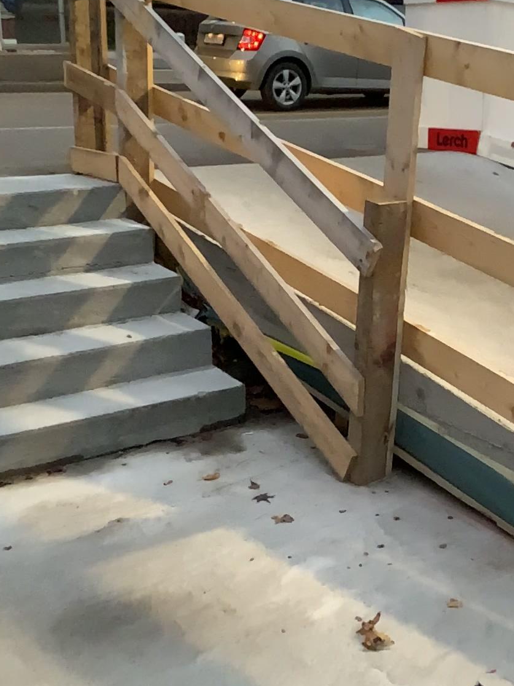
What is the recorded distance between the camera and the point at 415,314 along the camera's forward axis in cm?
380

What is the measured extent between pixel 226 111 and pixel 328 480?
141 cm

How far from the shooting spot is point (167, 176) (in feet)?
14.0

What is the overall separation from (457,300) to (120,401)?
1389 mm

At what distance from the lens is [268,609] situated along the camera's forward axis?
2.71 m

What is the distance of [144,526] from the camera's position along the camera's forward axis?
3.18m

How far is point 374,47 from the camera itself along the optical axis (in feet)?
10.2

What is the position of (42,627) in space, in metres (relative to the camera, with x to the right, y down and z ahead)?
(-0.56, 0.75, 2.66)

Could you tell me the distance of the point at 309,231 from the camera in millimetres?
4440

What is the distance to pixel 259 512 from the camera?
3.25 m

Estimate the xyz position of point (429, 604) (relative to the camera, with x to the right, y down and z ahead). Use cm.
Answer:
(47, 71, 269)

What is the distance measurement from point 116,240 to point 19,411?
111 cm

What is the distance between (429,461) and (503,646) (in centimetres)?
88

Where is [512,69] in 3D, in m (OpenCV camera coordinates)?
(0.71, -0.76, 2.65)

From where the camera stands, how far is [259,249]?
3808mm

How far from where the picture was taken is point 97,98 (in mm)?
4612
